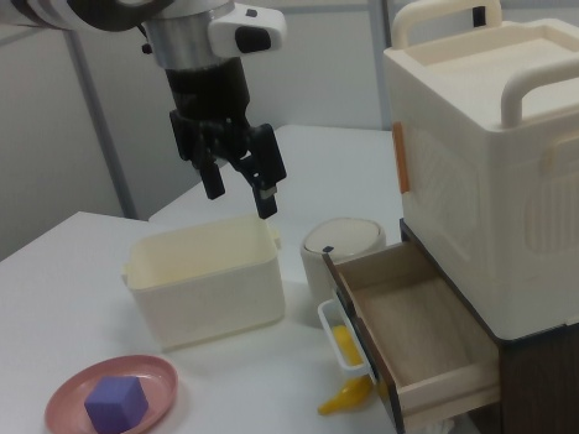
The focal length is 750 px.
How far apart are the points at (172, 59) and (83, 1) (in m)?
0.117
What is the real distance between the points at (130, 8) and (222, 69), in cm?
12.8
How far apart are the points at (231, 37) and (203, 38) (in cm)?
2.6
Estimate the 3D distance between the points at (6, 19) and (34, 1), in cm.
5.8
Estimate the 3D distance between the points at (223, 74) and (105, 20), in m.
0.134
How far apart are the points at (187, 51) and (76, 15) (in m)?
0.113
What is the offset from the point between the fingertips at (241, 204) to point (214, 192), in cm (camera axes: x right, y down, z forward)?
-3.5, -1.7, 2.1
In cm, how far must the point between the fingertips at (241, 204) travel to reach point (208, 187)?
4.7
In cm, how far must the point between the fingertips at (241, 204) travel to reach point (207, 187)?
4.7
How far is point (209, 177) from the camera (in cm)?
84.8
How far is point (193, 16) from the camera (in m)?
0.681
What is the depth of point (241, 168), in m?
0.770
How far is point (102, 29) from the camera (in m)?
0.621
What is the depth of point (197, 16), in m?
0.682
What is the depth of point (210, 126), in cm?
77.7
